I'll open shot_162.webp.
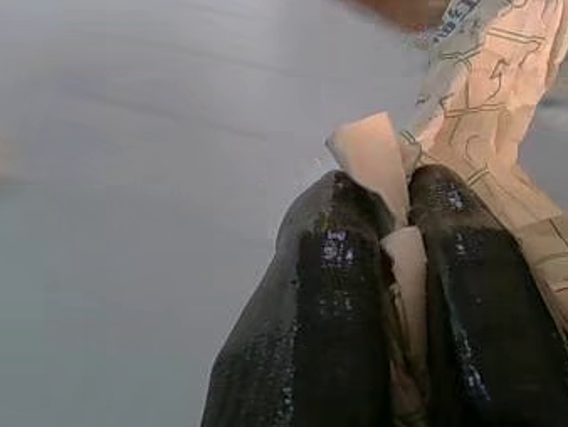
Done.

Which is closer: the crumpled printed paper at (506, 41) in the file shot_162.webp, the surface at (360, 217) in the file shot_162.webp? the surface at (360, 217) in the file shot_162.webp
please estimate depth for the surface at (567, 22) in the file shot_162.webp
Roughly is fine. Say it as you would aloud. twelve centimetres
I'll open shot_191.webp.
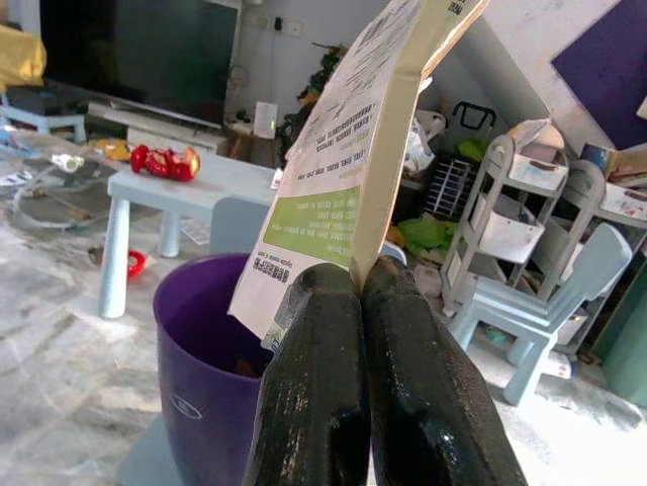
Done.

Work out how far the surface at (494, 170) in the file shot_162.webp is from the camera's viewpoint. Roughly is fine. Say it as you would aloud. eleven centimetres
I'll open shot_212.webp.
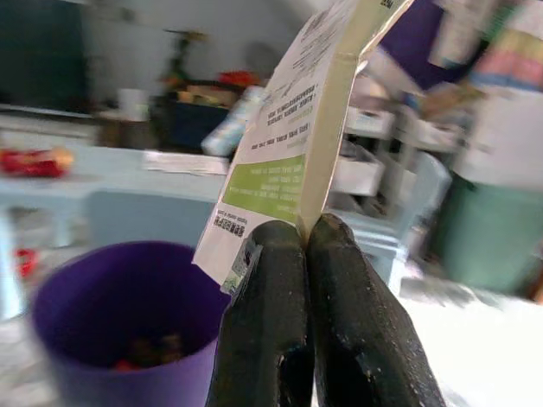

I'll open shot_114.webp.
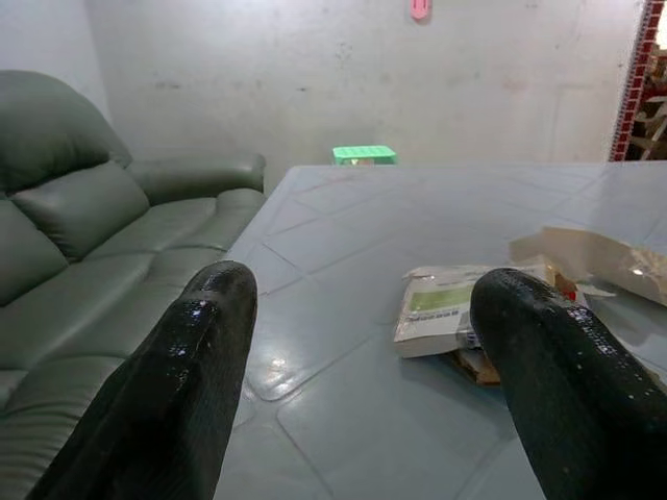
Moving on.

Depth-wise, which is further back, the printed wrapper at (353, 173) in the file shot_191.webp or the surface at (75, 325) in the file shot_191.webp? the surface at (75, 325) in the file shot_191.webp
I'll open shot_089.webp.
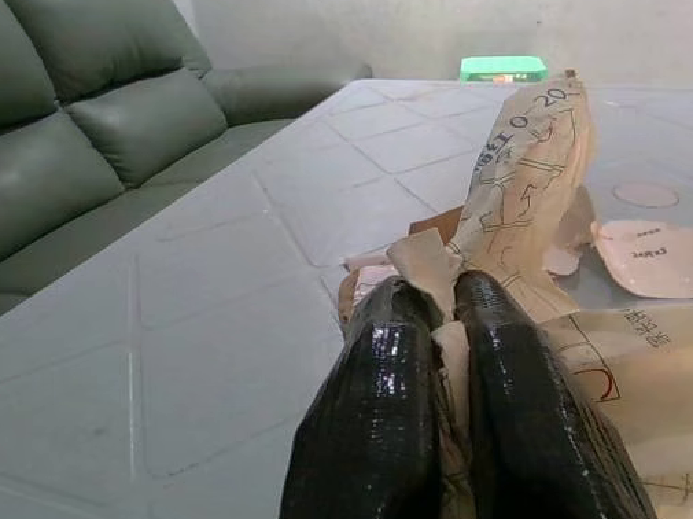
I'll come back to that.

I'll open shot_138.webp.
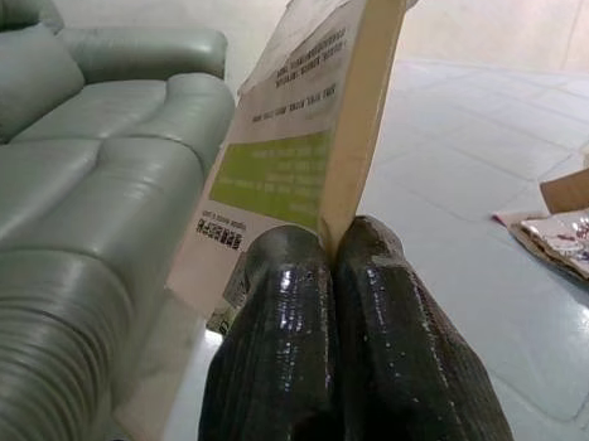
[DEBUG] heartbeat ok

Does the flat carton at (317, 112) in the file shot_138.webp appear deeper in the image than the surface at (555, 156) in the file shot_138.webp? nope
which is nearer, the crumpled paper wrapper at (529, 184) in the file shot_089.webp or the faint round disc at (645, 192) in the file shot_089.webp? the crumpled paper wrapper
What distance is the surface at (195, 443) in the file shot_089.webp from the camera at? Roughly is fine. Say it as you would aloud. twenty-three centimetres
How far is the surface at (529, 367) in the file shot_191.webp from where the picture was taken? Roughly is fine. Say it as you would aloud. one hundred thirty-one centimetres
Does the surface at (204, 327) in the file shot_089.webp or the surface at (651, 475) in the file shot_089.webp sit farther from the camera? the surface at (204, 327) in the file shot_089.webp
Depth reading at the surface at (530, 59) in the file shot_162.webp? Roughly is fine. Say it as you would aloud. eleven centimetres
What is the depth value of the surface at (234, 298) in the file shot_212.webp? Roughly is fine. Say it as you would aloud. seven centimetres
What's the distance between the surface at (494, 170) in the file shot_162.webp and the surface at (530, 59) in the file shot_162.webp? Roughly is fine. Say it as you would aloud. two centimetres
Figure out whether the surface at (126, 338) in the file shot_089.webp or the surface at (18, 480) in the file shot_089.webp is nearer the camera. the surface at (18, 480) in the file shot_089.webp
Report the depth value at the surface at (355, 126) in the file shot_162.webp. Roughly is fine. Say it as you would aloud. nine centimetres
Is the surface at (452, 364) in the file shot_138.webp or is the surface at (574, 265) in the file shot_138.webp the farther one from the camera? the surface at (574, 265) in the file shot_138.webp
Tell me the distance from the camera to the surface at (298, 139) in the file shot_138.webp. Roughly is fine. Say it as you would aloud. twelve centimetres
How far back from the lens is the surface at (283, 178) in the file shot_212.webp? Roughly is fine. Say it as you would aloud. twelve centimetres
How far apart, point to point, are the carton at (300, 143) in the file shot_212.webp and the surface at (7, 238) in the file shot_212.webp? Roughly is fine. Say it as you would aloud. one hundred twenty centimetres
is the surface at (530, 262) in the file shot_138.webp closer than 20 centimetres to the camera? nope
